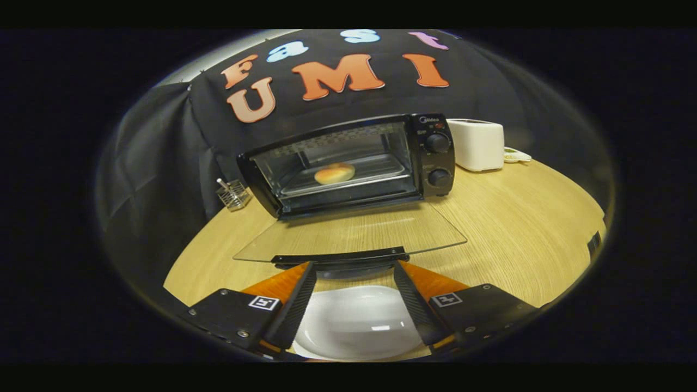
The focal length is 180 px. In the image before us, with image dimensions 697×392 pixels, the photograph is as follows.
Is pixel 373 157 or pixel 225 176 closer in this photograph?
pixel 373 157

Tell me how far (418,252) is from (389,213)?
0.111 meters

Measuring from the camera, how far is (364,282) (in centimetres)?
20.4

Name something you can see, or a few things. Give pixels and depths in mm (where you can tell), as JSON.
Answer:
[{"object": "small wire basket", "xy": [233, 194]}, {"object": "bare white plate", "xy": [356, 324], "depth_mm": 148}, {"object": "black toaster oven", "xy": [433, 158], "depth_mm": 243}, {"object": "wooden table", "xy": [517, 228]}, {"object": "white toaster", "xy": [479, 144], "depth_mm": 298}, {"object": "round golden bun", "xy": [334, 173], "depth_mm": 318}]

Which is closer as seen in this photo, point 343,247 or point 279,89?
point 343,247

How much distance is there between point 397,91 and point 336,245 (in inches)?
30.90

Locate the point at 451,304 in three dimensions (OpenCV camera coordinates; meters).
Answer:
(0.049, 0.058, 0.065)

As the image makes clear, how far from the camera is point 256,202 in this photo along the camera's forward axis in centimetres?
53.3

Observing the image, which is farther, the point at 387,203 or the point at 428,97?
the point at 428,97

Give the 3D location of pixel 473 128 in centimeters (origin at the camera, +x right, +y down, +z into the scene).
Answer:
(25.0, -17.8, 27.8)

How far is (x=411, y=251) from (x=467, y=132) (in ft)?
1.006

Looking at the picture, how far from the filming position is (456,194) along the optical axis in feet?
0.995

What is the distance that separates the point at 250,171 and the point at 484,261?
15.88 inches

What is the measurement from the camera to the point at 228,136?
2.743 ft

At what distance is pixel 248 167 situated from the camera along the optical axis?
27.7 centimetres

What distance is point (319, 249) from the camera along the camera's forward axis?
274mm

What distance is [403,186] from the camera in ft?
0.979

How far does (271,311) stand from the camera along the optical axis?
0.214 feet
